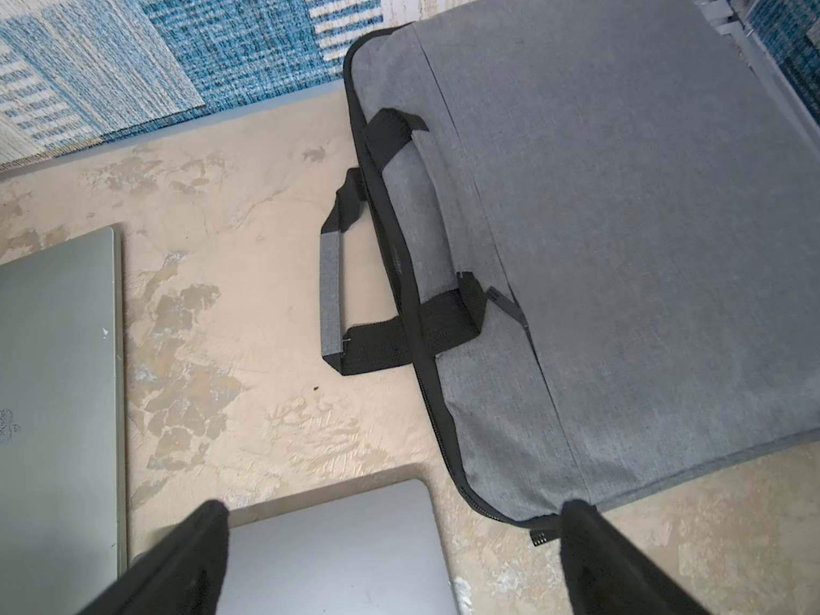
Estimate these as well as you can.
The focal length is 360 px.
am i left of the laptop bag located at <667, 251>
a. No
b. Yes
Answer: b
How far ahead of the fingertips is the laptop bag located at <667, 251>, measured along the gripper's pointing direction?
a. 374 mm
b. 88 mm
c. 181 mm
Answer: c
